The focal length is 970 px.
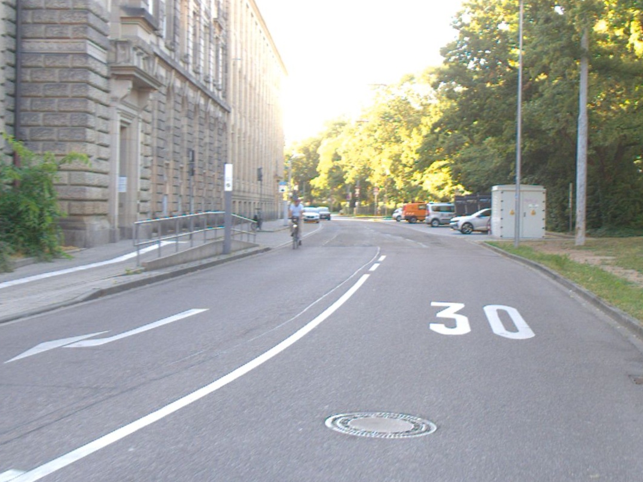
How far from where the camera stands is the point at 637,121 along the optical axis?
36.6 meters

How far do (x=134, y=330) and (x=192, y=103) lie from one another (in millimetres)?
35362

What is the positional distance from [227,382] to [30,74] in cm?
1758

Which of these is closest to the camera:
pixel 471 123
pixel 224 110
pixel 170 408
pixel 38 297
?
pixel 170 408

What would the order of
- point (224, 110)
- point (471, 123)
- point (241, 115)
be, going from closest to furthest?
point (471, 123) < point (224, 110) < point (241, 115)

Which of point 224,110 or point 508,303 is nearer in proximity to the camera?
point 508,303

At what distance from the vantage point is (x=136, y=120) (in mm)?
28815

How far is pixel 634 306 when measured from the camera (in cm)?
1452

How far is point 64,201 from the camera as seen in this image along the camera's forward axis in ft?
78.4

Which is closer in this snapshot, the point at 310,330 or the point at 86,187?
the point at 310,330

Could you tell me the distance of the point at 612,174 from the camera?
47911mm

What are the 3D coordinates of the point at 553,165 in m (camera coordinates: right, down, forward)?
(12.90, -4.02, 53.99)

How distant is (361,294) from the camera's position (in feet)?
53.4

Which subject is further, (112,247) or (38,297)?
(112,247)

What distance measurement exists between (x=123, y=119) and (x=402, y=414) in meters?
21.6

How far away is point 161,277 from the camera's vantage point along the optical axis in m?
19.4

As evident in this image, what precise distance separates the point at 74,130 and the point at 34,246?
4439 millimetres

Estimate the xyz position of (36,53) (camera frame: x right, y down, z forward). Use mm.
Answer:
(-7049, -4416, 23834)

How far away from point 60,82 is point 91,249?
3983 millimetres

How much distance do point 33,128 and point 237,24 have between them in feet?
133

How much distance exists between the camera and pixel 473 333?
11.8 metres

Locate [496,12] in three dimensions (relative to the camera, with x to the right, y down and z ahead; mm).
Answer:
(8245, -10235, 45273)

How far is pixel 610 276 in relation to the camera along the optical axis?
2006 cm
